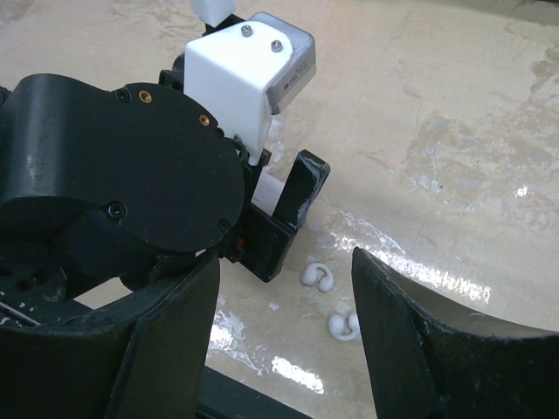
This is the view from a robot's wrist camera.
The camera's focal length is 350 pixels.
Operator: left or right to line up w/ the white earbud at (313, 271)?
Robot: Hmm, right.
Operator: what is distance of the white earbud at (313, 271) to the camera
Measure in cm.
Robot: I'd estimate 30.1 cm.
